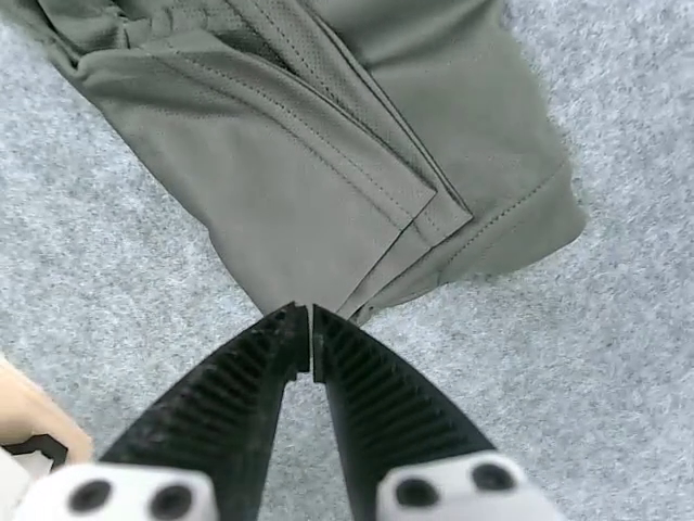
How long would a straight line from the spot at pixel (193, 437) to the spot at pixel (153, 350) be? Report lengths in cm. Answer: 15.1 cm
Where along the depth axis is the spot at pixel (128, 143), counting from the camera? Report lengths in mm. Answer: 186 mm
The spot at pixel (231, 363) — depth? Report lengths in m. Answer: 0.107 m
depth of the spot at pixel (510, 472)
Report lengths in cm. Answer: 7.7 cm
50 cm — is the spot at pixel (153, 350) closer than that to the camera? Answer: yes
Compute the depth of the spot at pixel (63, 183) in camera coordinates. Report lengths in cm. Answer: 19.2 cm
